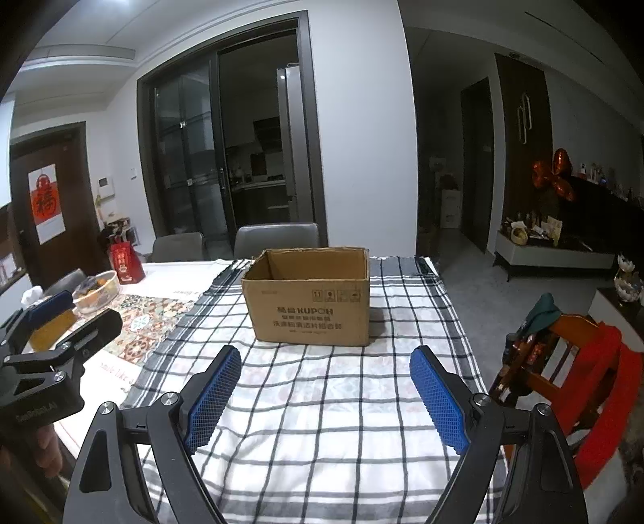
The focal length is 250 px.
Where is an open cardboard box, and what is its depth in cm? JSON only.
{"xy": [308, 300], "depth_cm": 43.0}
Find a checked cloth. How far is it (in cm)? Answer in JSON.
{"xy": [322, 403], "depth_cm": 36.1}
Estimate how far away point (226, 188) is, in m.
1.664
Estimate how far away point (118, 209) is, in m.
1.760
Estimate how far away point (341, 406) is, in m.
0.353
